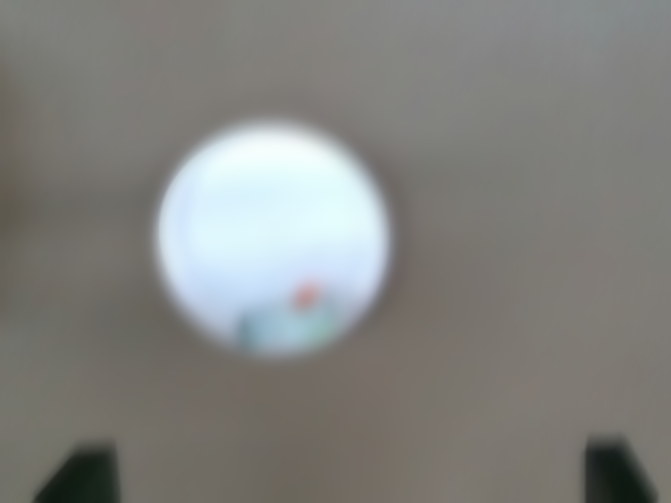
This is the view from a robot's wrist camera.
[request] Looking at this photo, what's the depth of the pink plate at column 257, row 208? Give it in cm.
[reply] 64 cm.
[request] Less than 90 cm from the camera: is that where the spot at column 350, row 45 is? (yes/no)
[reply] Yes.
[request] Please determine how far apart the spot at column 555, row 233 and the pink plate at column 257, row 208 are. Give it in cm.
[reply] 24 cm.
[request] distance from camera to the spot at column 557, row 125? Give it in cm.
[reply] 60 cm.
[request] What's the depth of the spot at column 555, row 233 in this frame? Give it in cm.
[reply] 62 cm.
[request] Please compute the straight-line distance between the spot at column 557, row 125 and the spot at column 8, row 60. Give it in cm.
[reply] 44 cm.
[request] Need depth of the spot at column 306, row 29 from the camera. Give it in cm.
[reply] 61 cm.
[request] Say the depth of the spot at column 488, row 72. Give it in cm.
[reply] 60 cm.
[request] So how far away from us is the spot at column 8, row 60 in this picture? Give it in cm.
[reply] 64 cm.
